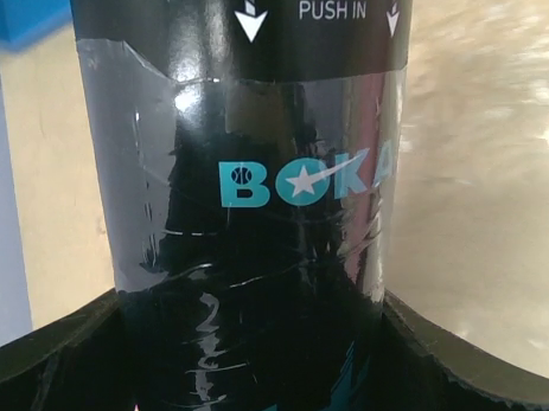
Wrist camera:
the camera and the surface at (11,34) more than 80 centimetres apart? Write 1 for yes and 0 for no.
0
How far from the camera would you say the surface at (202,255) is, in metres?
0.083 metres
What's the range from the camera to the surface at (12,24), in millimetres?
340 millimetres
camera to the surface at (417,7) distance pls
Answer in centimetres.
21.2 centimetres
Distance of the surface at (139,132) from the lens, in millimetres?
80 millimetres
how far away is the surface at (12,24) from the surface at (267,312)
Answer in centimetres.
35.3 centimetres
